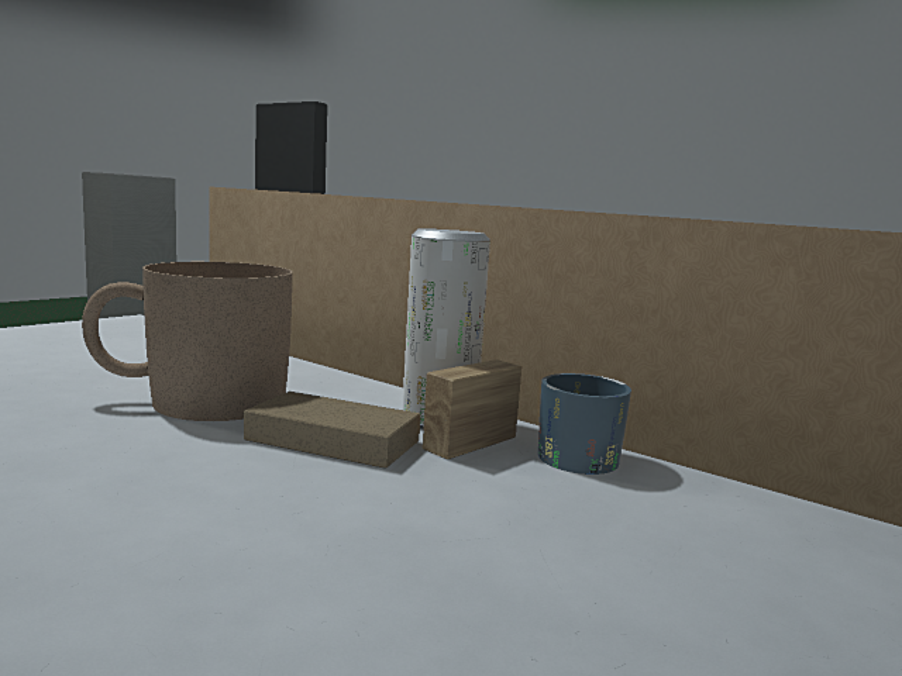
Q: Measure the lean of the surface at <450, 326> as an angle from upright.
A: around 0 degrees
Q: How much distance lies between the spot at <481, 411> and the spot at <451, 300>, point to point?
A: around 7.4 cm
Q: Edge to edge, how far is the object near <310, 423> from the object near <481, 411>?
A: around 0.7 cm
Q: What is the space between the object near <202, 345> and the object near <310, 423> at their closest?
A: around 1.5 cm
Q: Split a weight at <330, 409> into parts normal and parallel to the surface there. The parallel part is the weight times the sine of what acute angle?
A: around 0 degrees
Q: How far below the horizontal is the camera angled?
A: around 11 degrees
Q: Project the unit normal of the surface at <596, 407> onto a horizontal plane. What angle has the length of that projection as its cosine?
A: around 1 degree
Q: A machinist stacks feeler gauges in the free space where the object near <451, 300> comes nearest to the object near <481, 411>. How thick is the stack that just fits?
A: around 0.7 cm
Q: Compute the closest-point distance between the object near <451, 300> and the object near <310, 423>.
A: around 2.0 cm
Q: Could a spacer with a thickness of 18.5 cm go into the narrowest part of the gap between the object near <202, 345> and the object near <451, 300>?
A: no
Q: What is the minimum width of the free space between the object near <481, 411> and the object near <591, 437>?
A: around 2.1 cm
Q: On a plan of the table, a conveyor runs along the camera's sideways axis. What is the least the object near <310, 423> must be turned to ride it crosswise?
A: around 72 degrees
